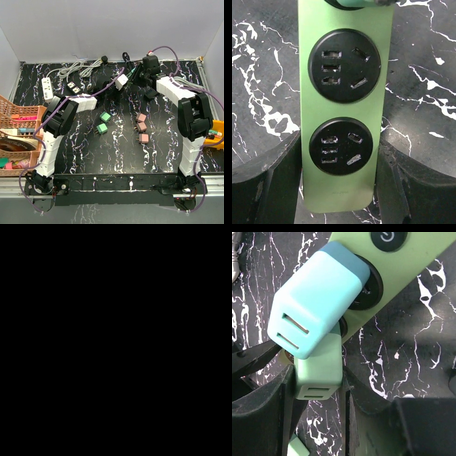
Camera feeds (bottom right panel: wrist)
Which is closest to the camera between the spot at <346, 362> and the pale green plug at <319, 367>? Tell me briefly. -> the pale green plug at <319, 367>
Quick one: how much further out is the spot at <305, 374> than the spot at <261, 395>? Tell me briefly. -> About 3.1 centimetres.
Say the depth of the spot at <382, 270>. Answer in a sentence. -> The camera is 10.6 centimetres from the spot at <382, 270>.
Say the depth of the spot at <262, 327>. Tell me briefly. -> About 32.6 centimetres from the camera.
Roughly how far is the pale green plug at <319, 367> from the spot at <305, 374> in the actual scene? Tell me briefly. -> Around 0.9 centimetres, point to point.
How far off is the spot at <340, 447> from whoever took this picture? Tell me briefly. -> 27.9 centimetres.
